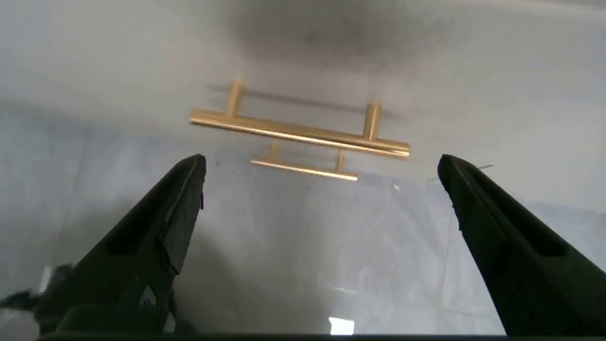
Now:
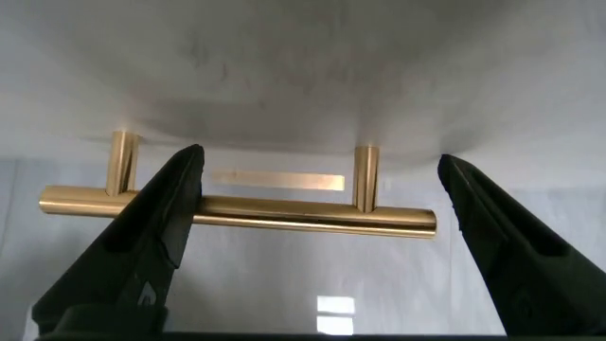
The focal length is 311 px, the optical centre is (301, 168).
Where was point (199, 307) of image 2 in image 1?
[223, 275]
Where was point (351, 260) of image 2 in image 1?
[358, 250]
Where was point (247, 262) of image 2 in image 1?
[268, 242]
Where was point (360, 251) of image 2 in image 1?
[366, 244]
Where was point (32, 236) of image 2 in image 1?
[95, 198]
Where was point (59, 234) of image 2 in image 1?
[116, 199]
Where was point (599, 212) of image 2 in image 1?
[586, 236]
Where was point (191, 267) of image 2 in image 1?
[221, 240]
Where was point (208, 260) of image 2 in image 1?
[235, 236]
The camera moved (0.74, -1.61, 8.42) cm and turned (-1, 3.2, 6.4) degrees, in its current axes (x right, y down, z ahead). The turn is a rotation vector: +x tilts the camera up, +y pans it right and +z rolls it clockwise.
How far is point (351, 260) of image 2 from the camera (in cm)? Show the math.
Same point in image 1: (358, 250)
Lens distortion: small
Corrected for the turn = (358, 250) rotated by (1, -3.2, -6.4) degrees = (348, 238)
Parallax in y = 238 - 260 = -22 px
Pixels from centre = 238 - 168 = 70 px
Depth = (focal length × move down - pixels from centre × move ahead) / parallax = (311 × (-1.61) - 70 × 8.42) / (-22) = (-500.71 - 589.4) / (-22) = -1090.11 / (-22) = 49.6 cm
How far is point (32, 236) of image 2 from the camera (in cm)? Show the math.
Same point in image 1: (95, 198)
Lens distortion: small
Corrected for the turn = (95, 198) rotated by (1, -3.2, -6.4) degrees = (74, 218)
Parallax in x = 74 - 32 = 42 px
Pixels from centre = 74 - 301 = -227 px
Depth = (focal length × move right - pixels from centre × move ahead) / parallax = (311 × 0.74 - (-227) × 8.42) / 42 = (230.14 - (-1911.34)) / 42 = 2141.48 / 42 = 51.0 cm
